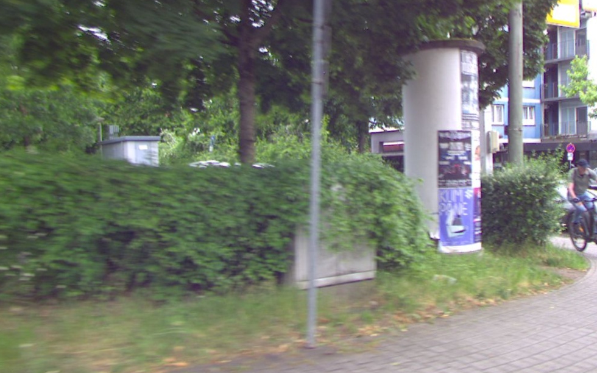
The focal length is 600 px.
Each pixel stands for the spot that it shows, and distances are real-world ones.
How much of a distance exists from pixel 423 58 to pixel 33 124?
23215mm

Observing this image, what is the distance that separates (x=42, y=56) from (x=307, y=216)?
3.72 meters

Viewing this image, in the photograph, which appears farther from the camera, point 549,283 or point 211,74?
point 211,74

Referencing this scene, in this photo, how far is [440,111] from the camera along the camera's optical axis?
9060mm

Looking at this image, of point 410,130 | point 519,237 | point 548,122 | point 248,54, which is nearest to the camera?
point 248,54

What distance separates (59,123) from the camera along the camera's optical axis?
2899 centimetres

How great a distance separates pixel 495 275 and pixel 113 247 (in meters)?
4.90

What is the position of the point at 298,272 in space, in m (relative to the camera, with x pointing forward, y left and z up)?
(6.44, 0.00, -0.88)

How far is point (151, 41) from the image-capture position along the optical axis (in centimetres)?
550

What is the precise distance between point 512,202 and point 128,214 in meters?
7.32

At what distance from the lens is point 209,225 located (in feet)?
20.1

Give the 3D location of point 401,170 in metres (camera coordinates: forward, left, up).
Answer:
(7.91, -1.37, 0.20)

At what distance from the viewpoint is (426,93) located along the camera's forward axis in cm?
914

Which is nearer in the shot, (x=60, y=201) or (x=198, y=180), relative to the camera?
(x=60, y=201)

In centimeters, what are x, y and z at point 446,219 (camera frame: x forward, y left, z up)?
(909, -225, -49)

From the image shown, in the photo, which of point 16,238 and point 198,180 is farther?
point 198,180

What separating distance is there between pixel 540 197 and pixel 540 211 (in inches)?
10.2

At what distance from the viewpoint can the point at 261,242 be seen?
638 centimetres

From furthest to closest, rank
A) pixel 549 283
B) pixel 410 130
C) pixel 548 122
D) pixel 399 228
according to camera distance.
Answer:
pixel 548 122
pixel 410 130
pixel 549 283
pixel 399 228

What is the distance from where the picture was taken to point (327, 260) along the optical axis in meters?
6.65

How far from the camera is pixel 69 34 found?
7.77 m

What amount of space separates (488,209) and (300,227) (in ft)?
19.0

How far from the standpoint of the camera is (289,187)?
6352 millimetres
